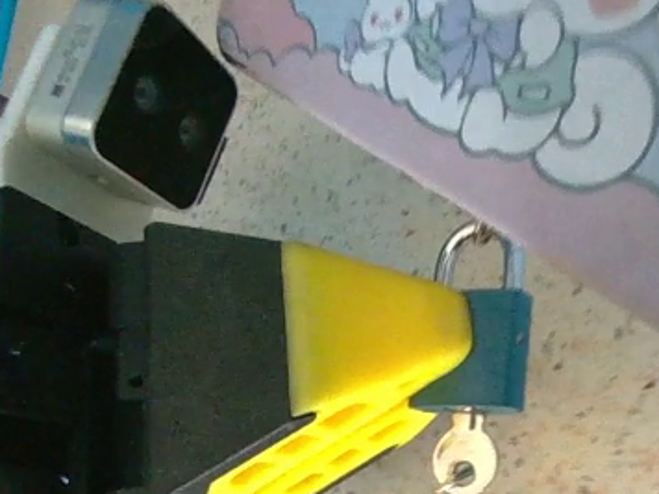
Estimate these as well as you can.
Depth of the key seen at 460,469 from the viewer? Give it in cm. 14.3 cm
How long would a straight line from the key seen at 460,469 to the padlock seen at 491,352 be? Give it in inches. 1.0 in
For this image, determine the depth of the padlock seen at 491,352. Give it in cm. 14.1 cm
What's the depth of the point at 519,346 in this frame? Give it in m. 0.141 m
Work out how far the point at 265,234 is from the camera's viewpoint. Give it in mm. 294 mm
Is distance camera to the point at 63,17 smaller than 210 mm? nope
